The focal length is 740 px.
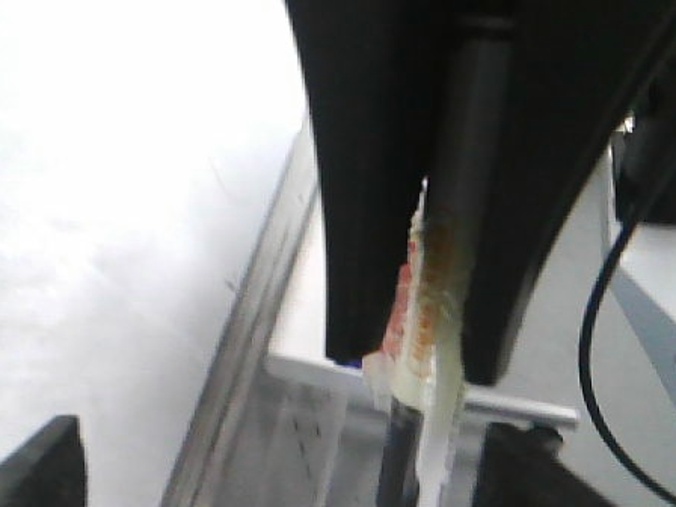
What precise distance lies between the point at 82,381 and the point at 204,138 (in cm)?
12.9

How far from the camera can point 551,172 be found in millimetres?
112

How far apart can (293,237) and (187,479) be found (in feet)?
0.40

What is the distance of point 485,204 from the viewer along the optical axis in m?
0.13

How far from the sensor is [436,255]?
0.449 feet

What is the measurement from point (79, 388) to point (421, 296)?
0.15 meters

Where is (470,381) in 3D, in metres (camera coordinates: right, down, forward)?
(0.024, 0.023, 0.137)

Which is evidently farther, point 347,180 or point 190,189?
point 190,189

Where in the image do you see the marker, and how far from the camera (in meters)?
[415,471], 0.164 meters

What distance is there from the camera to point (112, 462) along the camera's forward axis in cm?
24.9

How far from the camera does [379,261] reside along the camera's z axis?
0.431 feet

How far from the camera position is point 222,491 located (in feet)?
0.90

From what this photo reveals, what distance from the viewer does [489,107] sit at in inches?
4.77

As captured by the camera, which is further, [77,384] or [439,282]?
[77,384]

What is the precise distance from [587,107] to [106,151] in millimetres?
227

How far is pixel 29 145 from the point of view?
10.63 inches

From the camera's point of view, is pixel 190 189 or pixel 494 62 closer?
pixel 494 62

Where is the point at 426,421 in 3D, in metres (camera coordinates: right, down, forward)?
(0.019, 0.036, 0.159)
